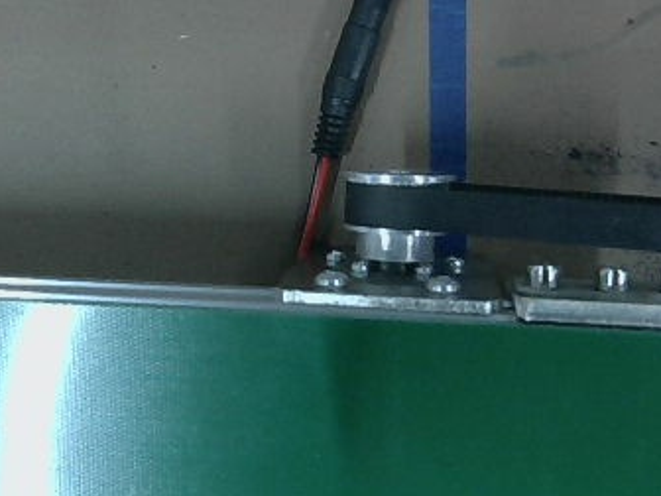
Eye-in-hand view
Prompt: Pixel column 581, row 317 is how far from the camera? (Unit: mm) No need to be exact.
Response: about 188mm

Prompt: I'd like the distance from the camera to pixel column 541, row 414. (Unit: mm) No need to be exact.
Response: about 195mm

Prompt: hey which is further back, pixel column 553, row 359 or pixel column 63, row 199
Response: pixel column 63, row 199

